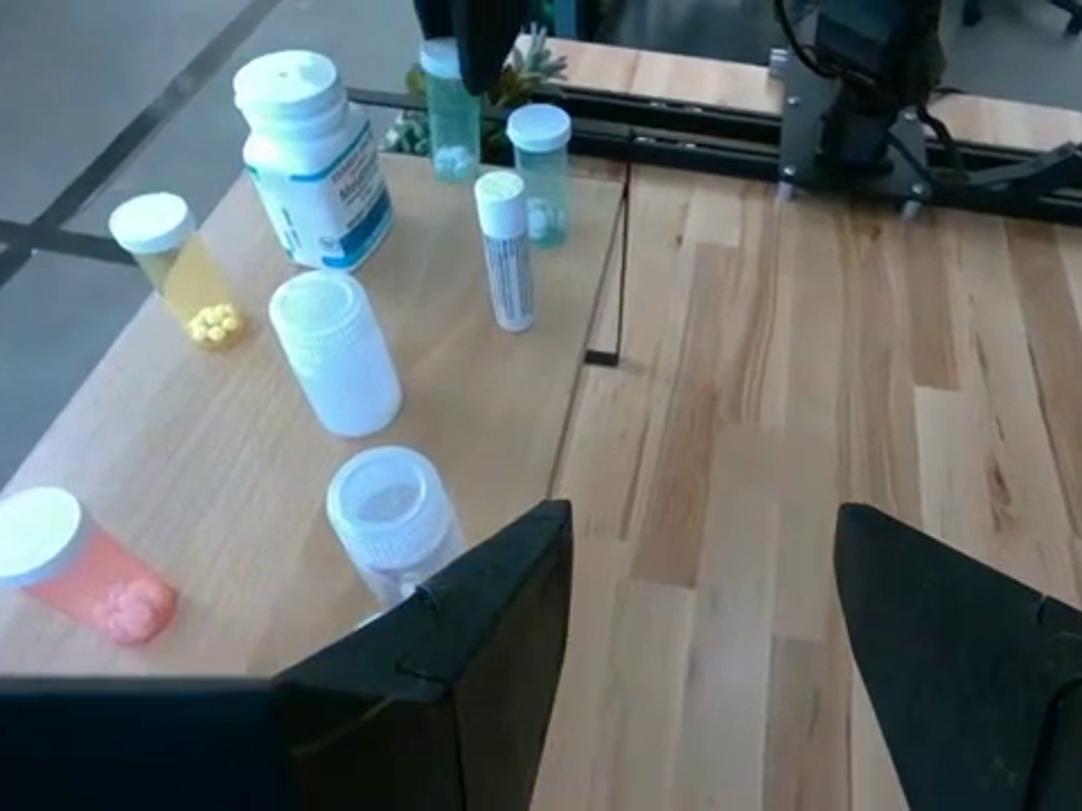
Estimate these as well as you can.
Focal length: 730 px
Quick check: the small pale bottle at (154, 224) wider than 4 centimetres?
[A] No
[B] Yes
A
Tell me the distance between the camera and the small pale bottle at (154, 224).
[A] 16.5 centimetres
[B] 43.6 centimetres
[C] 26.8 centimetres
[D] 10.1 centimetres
C
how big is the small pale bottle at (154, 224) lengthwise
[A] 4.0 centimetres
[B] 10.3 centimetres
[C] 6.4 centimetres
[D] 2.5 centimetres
C
